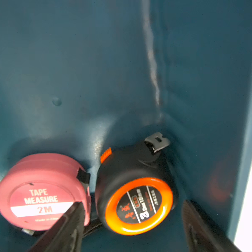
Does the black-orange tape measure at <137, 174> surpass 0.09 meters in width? No
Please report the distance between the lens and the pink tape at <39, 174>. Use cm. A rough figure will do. ~9 centimeters
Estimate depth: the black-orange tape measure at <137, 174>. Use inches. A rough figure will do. ~3 inches
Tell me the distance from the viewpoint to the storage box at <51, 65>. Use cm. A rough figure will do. ~8 centimeters
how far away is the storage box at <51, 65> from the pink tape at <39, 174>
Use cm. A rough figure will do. ~6 centimeters
